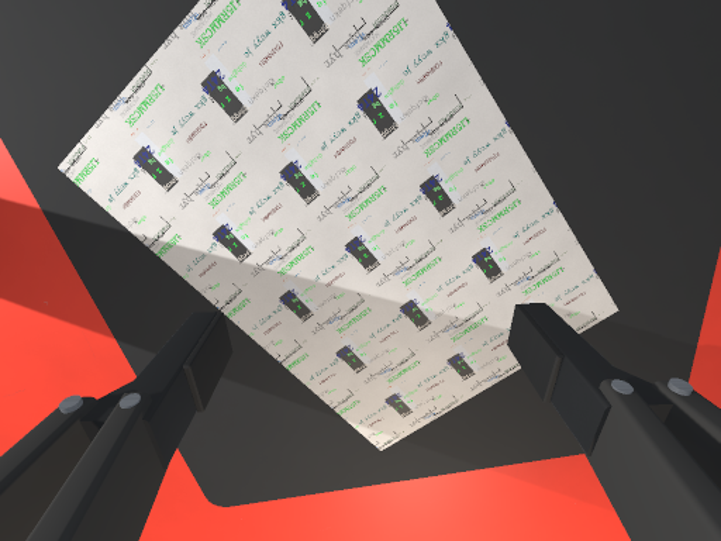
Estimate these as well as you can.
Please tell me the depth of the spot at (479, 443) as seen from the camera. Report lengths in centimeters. Estimated at 28.5 centimeters.
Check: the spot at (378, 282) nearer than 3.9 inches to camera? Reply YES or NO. NO
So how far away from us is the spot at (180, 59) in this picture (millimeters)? That's 173 millimeters.
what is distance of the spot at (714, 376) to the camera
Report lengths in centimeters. I'd say 26.2 centimeters.
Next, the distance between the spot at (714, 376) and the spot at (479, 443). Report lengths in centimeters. They're about 18.5 centimeters apart.
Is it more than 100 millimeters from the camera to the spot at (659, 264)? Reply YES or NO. YES
